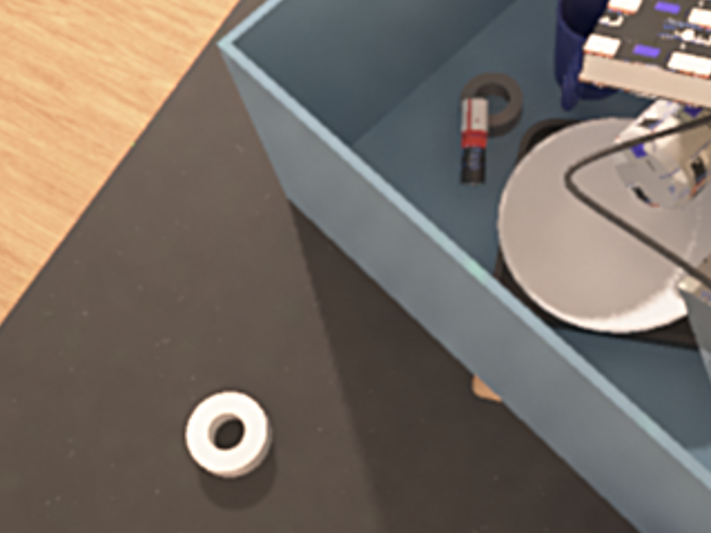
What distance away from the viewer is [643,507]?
0.69 metres

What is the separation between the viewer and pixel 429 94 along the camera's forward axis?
92.2 centimetres

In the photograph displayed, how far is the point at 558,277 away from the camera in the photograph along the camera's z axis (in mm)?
823

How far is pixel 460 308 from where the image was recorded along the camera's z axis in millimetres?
695

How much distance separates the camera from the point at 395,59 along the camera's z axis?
2.849 feet

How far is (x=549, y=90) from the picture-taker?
905 millimetres

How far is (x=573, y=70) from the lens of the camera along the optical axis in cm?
82.7
